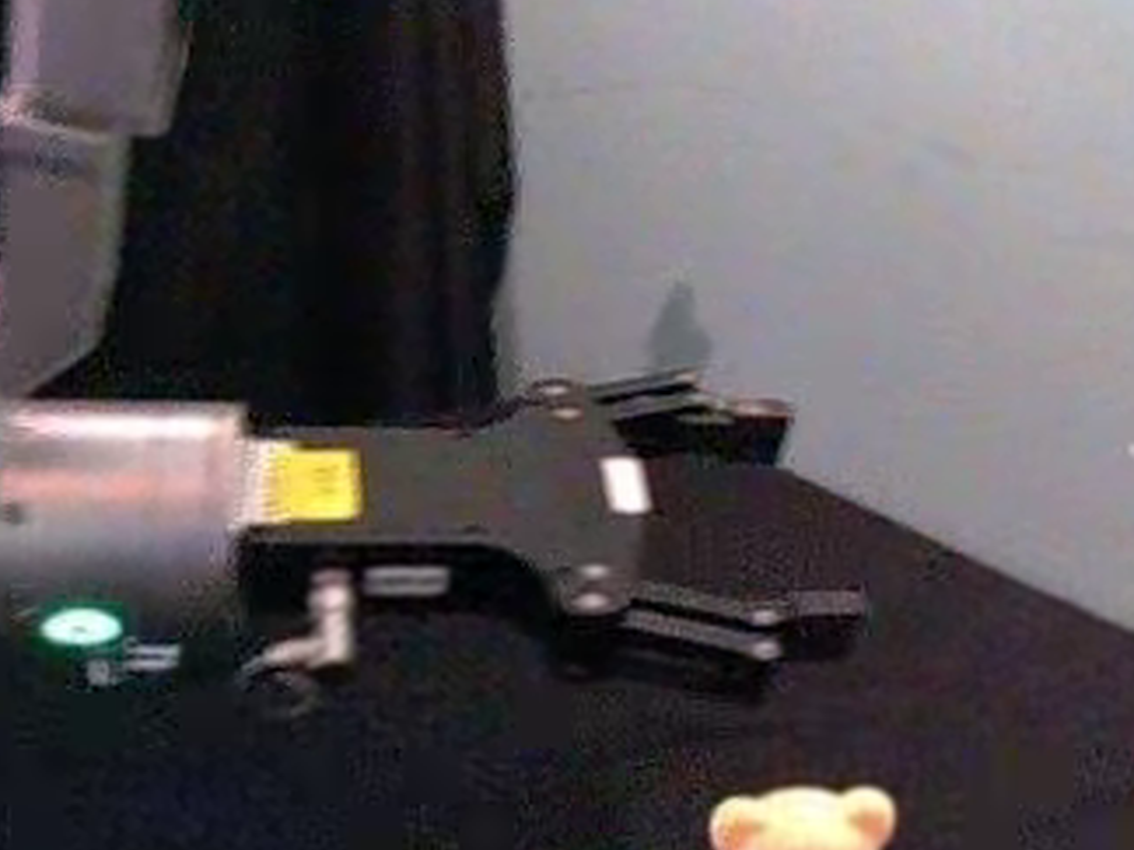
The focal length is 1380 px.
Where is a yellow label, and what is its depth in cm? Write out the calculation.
Location: (320, 484)
Edges: (267, 484), (358, 484)
Span in the image = 358 − 267 = 91 px
Real span ≈ 2.1 cm
Depth = focal length × real span ÷ span in the image = 1380 × 2.1 ÷ 91 = 31.8 cm
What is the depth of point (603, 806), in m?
0.464
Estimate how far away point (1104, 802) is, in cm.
46.4
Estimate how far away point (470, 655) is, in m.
0.560
